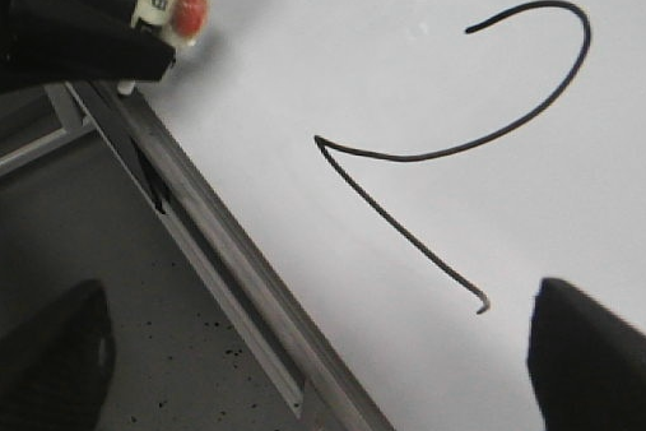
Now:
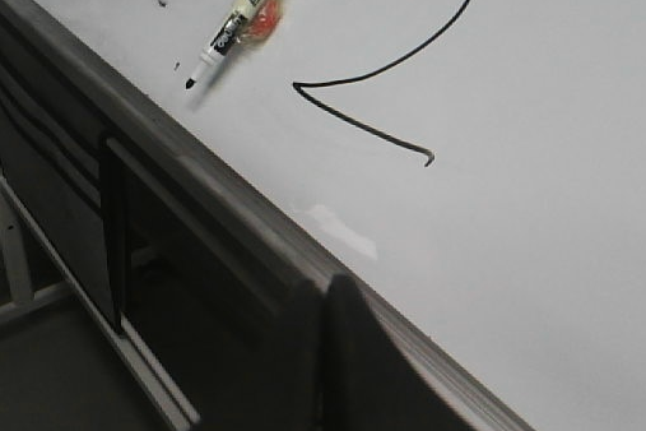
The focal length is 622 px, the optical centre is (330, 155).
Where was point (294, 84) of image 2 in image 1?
[317, 139]
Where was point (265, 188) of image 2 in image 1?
[282, 272]
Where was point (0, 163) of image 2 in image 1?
hidden
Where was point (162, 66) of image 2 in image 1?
hidden
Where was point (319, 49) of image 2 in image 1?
[350, 93]
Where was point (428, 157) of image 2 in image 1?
[482, 303]
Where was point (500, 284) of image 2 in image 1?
out of view
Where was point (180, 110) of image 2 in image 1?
[179, 129]
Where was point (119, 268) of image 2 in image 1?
[149, 169]
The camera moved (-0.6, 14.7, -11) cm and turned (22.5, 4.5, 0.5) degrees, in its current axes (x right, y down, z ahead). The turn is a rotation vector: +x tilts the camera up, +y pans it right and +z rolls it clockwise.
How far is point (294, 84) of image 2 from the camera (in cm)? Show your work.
Same point in image 1: (317, 139)
Lens distortion: small
Corrected for the turn = (317, 139) rotated by (-22.5, -4.5, -0.5) degrees = (266, 395)
Disparity in y = 395 − 84 = 311 px
Pixels from centre = 395 − 155 = 240 px
Depth = (focal length × move down − pixels from centre × move ahead) ÷ disparity = (622 × 14.7 − 240 × (-11)) ÷ 311 = (9143.4 − (-2640)) ÷ 311 = 11783.4 ÷ 311 = 37.9 cm
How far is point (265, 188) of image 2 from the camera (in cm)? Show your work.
Same point in image 1: (282, 272)
Lens distortion: small
Corrected for the turn = (282, 272) rotated by (-22.5, -4.5, -0.5) degrees = (221, 565)
Disparity in y = 565 − 188 = 377 px
Pixels from centre = 565 − 155 = 410 px
Depth = (focal length × move down − pixels from centre × move ahead) ÷ disparity = (622 × 14.7 − 410 × (-11)) ÷ 377 = (9143.4 − (-4510)) ÷ 377 = 13653.4 ÷ 377 = 36.2 cm
